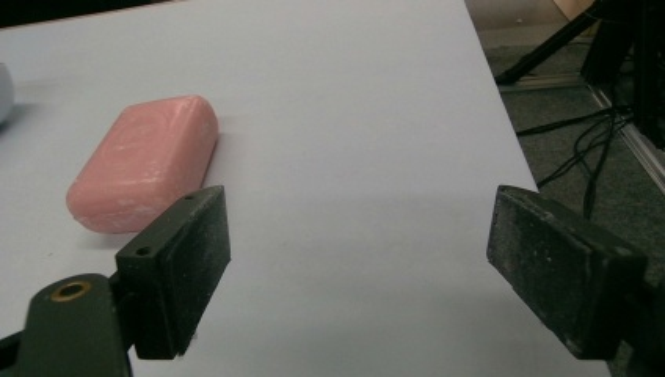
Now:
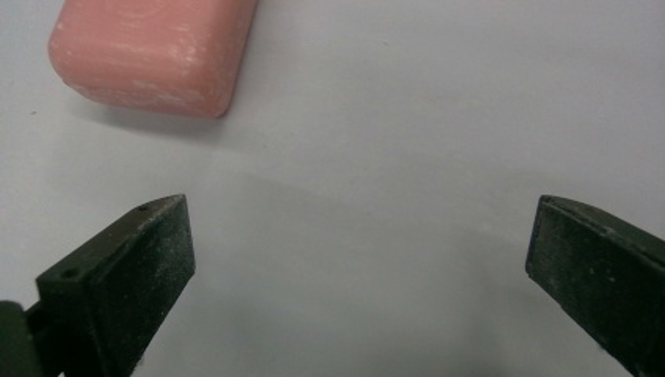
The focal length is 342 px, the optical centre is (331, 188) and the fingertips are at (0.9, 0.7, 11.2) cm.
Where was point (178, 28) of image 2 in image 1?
[149, 163]
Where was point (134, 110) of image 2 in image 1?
[122, 234]
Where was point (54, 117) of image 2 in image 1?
[64, 253]
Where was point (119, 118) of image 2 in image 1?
[112, 243]
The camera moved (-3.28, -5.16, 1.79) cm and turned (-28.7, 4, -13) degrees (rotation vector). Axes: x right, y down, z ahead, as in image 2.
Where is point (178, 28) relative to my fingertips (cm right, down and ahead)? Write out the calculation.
In image 1: (149, 163)
Lens distortion: small
With the camera's turn undone = (149, 163) rotated by (28.7, -4, 13) degrees = (106, -99)
Disparity in y = -99 − 28 = -127 px
Pixels from centre = -99 − 188 = -287 px
Depth = (focal length × move down − pixels from centre × move ahead) ÷ disparity = (342 × (-5.16) − (-287) × 1.79) ÷ (-127) = (-1764.72 − (-513.73)) ÷ (-127) = -1250.99 ÷ (-127) = 9.9 cm
Right of the camera = (x − centre x) × depth ÷ focal length = (178 − 331) × 9.9 ÷ 342 = -4.4 cm
Down from the camera = (y − centre y) × depth ÷ focal length = (28 − 188) × 9.9 ÷ 342 = -4.6 cm
From the fingertips = (right, down, depth) − fingertips = (-4.4, -4.6, 9.9) − (0.9, 0.7, 11.2) = (-5.3, -5.3, -1.3) cm
Between the fingers? no
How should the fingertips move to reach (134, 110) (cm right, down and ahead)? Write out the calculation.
In image 1: (122, 234)
Lens distortion: small
With the camera's turn undone = (122, 234) rotated by (28.7, -4, 13) degrees = (79, -6)
Disparity in y = -6 − 110 = -116 px
Pixels from centre = -6 − 188 = -194 px
Depth = (focal length × move down − pixels from centre × move ahead) ÷ disparity = (342 × (-5.16) − (-194) × 1.79) ÷ (-116) = (-1764.72 − (-347.26)) ÷ (-116) = -1417.46 ÷ (-116) = 12.2 cm
Right of the camera = (x − centre x) × depth ÷ focal length = (134 − 331) × 12.2 ÷ 342 = -7.0 cm
Down from the camera = (y − centre y) × depth ÷ focal length = (110 − 188) × 12.2 ÷ 342 = -2.8 cm
From the fingertips = (right, down, depth) − fingertips = (-7.0, -2.8, 12.2) − (0.9, 0.7, 11.2) = (-7.9, -3.5, 1.0) cm
Between the fingers? no
